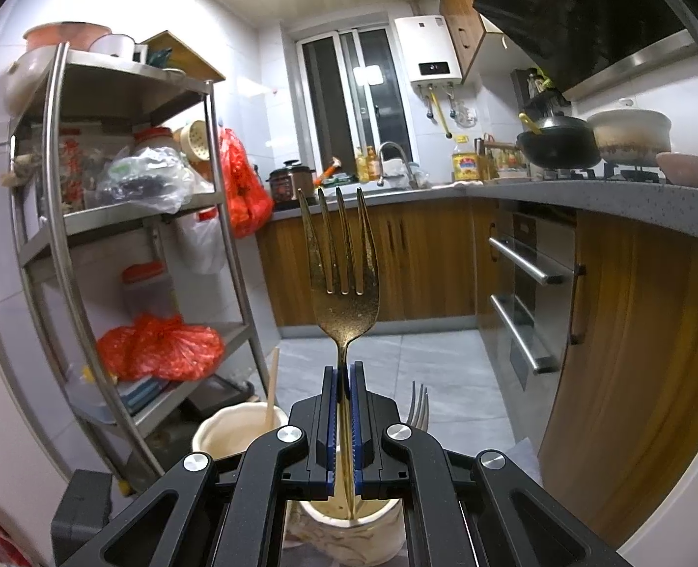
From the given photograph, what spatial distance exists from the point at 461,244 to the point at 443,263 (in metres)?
0.139

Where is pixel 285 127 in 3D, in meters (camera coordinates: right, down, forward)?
(-0.433, -1.091, 1.876)

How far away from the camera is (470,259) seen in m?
1.494

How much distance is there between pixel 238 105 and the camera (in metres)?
1.539

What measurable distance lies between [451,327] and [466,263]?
1.234 feet

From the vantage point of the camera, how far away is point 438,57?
4.910 feet

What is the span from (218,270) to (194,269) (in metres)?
0.128

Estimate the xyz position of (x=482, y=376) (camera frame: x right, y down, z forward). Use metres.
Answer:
(0.590, 0.402, 1.201)

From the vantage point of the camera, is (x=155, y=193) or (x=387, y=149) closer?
(x=155, y=193)

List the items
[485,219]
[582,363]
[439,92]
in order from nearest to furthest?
1. [582,363]
2. [485,219]
3. [439,92]

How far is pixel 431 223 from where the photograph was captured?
1.486 metres

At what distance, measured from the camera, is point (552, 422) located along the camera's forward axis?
0.507 meters

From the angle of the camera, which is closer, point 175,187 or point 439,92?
point 175,187

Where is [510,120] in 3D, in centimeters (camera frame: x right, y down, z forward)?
(98.0, -101.0, 146.5)

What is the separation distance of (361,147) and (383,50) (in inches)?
33.70

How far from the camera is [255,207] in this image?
4.705 feet

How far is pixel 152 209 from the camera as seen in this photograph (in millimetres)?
556

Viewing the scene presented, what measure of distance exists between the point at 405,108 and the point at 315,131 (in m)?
0.697

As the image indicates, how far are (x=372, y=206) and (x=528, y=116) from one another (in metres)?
1.125

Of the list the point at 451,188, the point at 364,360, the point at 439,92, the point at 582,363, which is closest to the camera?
the point at 582,363

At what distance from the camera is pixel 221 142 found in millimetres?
1325

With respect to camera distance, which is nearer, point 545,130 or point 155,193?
point 155,193

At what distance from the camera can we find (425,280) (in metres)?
1.577
